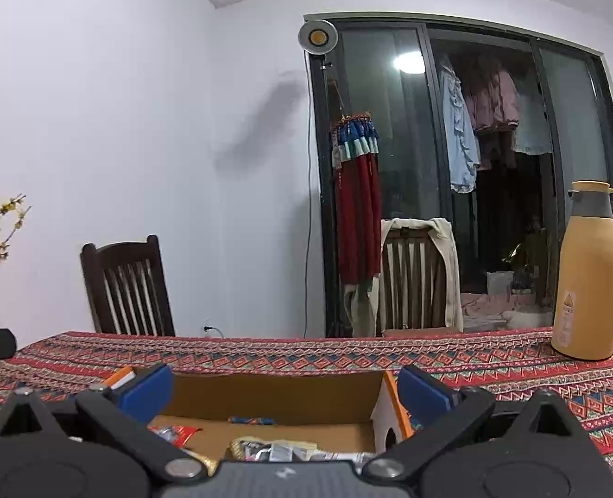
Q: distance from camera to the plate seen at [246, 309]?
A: There isn't a plate in this view.
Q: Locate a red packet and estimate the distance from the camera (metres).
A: [178, 433], 0.30 m
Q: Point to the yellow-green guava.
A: No yellow-green guava in view, so I can't say.
